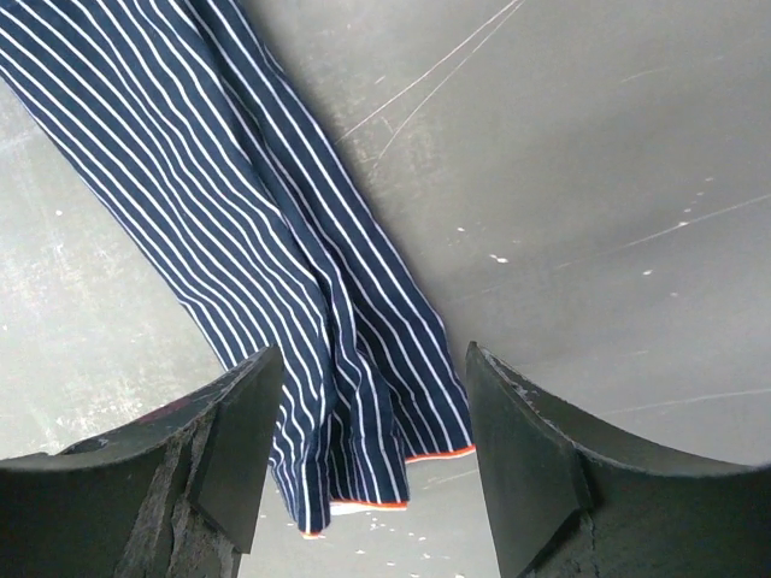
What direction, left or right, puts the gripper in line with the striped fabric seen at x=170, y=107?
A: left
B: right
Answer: A: left
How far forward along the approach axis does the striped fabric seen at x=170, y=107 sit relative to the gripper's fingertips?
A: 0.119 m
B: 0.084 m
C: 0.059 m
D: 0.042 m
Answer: B: 0.084 m
